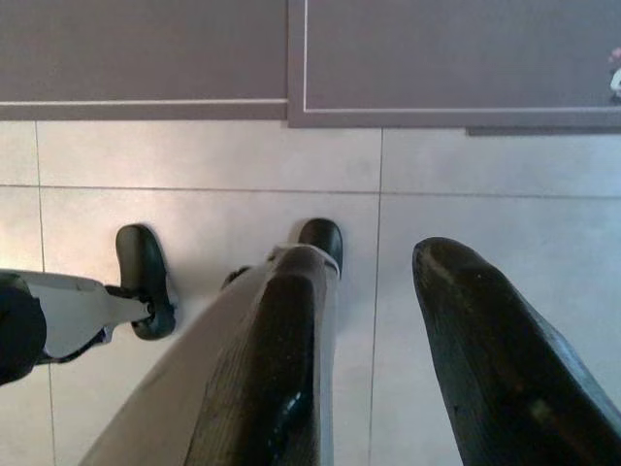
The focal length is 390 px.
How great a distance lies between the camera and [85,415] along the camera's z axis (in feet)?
2.222

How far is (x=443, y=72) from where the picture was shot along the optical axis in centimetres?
55.9

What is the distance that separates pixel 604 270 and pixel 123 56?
0.801 metres

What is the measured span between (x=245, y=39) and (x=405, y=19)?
230 millimetres

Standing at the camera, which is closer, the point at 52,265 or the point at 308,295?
the point at 308,295

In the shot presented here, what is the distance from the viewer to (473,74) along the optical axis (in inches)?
21.86

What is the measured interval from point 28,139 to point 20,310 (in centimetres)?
41.7

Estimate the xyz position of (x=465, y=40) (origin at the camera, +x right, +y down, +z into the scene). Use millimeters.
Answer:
(214, -262, 545)

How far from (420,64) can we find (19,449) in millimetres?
934

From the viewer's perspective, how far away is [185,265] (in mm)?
644

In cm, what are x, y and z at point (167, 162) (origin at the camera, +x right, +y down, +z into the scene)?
(-22.9, -10.5, 62.5)

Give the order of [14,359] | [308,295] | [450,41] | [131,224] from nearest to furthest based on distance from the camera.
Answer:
[308,295], [14,359], [450,41], [131,224]

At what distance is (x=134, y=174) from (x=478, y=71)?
54.5 centimetres

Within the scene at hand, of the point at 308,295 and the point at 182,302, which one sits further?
the point at 182,302

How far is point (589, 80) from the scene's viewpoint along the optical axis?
0.542 metres

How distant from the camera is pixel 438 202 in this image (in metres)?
0.598

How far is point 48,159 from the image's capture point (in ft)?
2.114

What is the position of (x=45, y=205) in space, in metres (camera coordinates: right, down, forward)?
(-0.447, -0.038, 0.655)

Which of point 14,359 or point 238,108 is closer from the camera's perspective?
point 14,359

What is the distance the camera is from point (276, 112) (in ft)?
1.952

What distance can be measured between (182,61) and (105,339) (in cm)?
41.2

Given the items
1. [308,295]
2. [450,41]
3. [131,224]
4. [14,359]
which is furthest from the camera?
[131,224]

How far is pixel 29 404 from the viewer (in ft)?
2.258
